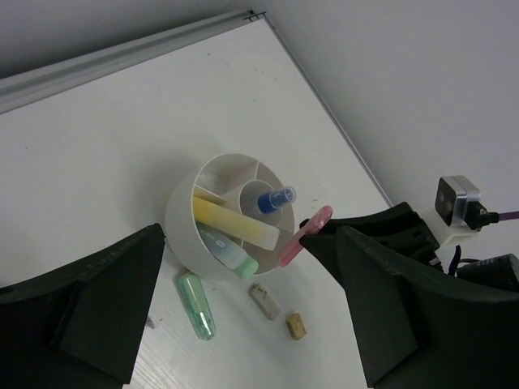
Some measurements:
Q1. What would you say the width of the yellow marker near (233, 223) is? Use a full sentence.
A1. The width across the yellow marker near (233, 223) works out to 2.3 cm.

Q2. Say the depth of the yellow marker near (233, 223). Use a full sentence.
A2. The camera is separated from the yellow marker near (233, 223) by 32.0 cm.

